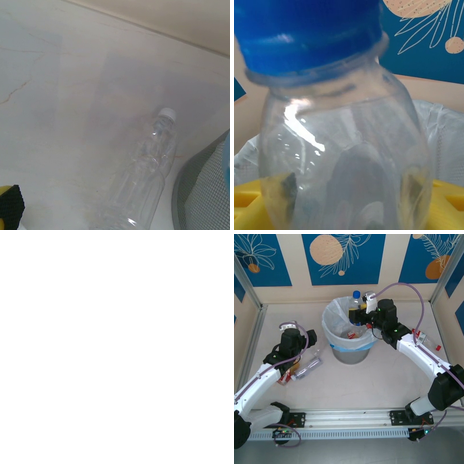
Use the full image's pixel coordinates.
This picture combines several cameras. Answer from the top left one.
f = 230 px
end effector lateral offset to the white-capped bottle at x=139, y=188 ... Right by 1.3 centimeters.
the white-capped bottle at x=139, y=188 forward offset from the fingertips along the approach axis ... 16.6 centimeters.
